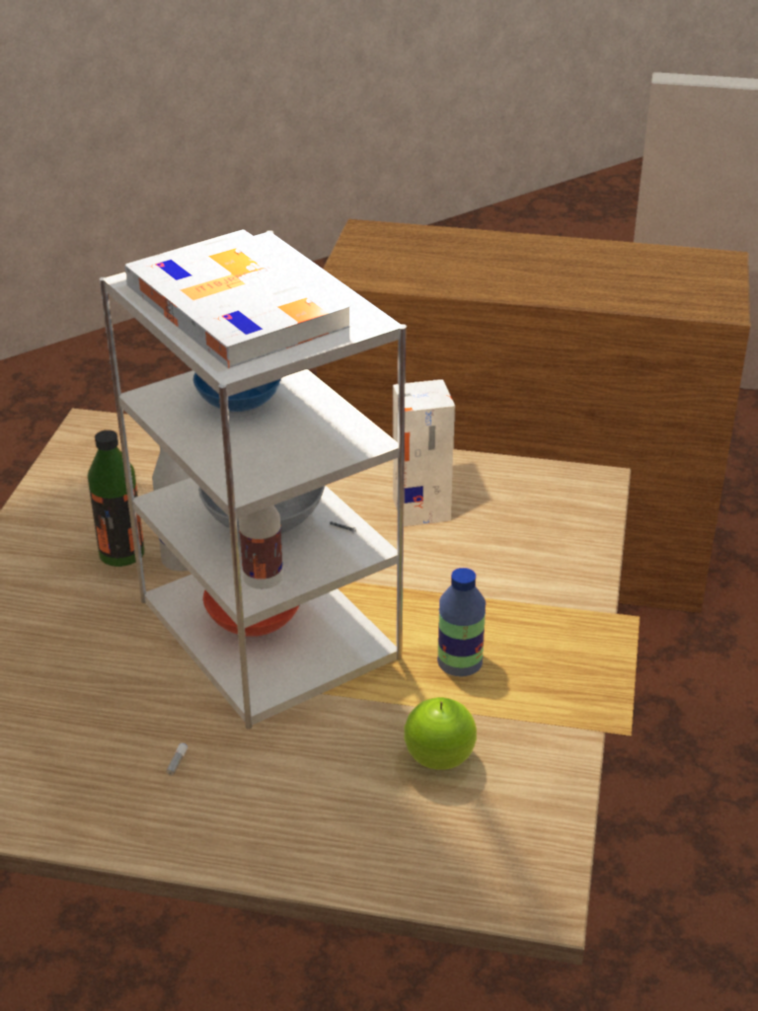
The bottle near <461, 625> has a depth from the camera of 1.72 m.
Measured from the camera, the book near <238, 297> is 1.52 m away.
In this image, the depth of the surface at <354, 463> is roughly 1.58 m.
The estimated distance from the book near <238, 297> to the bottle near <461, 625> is 0.49 m.
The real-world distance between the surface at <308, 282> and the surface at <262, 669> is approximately 0.50 m.
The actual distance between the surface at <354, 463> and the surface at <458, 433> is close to 1.49 m.
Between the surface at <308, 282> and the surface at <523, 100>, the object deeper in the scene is the surface at <523, 100>.
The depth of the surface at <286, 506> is 1.77 m.
